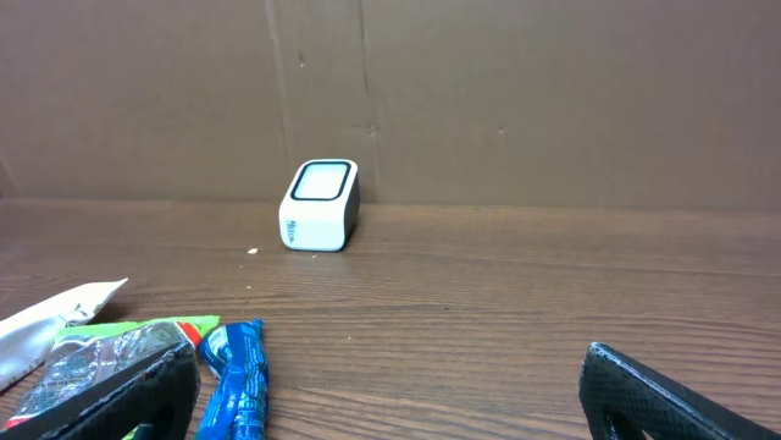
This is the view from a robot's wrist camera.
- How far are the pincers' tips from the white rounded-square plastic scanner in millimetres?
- 439 millimeters
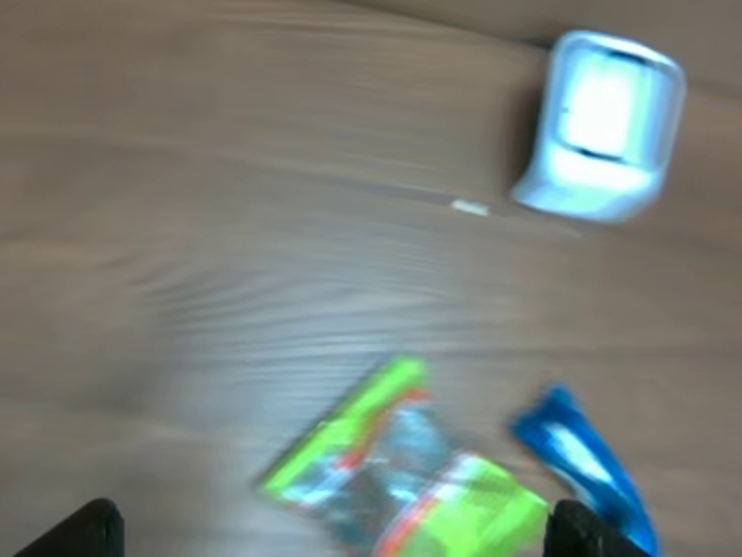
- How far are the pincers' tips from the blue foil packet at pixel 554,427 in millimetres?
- 422 millimeters
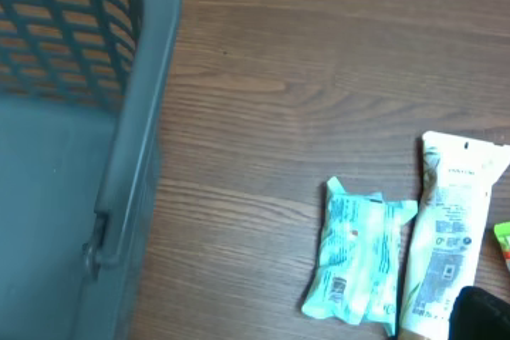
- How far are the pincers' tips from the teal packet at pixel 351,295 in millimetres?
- 344 millimeters
